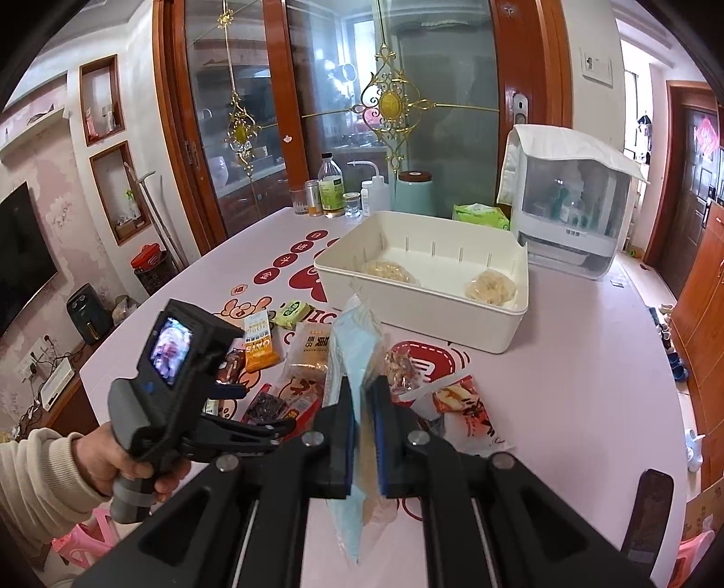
Q1. Between the white bin seen at (453, 317) and the surface at (458, 248), what's the distance?
A1. 23.4 centimetres

Q2. What's the depth of the covered white appliance in this frame?
A2. 40.5 centimetres

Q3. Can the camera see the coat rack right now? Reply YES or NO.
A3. NO

Q4. How far is the surface at (426, 457) from the surface at (343, 244)?
A4. 43.6 centimetres

Q5. Would you say the surface at (357, 530) or the surface at (417, 354) is farther from the camera?
A5. the surface at (417, 354)

